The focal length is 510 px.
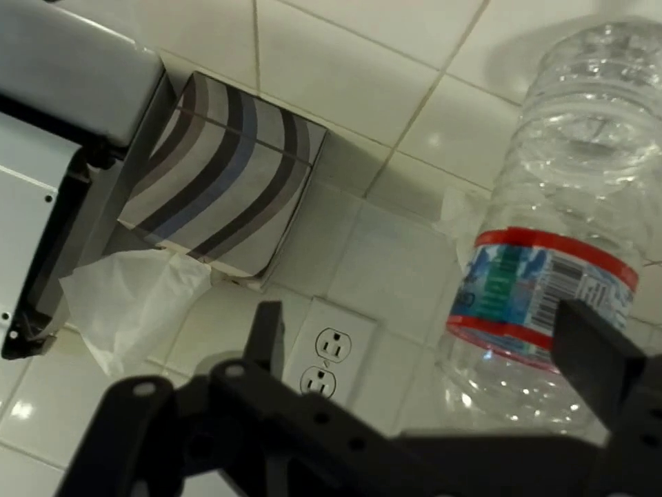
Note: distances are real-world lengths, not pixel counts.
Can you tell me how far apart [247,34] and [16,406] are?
0.381 m

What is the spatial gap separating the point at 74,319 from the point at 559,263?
0.354 metres

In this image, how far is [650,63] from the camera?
0.211 m

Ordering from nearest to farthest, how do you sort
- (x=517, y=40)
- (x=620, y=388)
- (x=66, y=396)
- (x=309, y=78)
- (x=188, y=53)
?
(x=620, y=388), (x=517, y=40), (x=309, y=78), (x=188, y=53), (x=66, y=396)

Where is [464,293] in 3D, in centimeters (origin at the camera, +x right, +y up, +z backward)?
(5.2, -1.8, -19.8)

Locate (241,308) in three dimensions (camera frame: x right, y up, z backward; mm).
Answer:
(-86, -58, -484)

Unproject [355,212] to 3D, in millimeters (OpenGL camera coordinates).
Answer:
(25, 37, -513)

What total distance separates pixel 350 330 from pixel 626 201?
0.330m

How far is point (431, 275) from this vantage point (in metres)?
0.509

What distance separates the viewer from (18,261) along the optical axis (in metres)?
0.362

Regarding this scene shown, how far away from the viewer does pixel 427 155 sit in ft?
1.223

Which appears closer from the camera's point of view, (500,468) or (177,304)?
(500,468)

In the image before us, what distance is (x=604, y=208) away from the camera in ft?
0.604

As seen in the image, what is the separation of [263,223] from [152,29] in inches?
6.23

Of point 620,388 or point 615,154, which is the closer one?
point 620,388

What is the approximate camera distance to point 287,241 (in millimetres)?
501

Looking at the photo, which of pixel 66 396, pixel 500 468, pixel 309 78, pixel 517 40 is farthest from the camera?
pixel 66 396

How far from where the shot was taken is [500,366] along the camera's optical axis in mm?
181

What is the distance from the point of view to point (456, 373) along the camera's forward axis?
0.635 feet

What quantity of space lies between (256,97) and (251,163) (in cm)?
5.5

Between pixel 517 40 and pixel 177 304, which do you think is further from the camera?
pixel 177 304

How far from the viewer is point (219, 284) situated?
487 millimetres

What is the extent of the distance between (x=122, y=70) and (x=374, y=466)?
42.0 cm
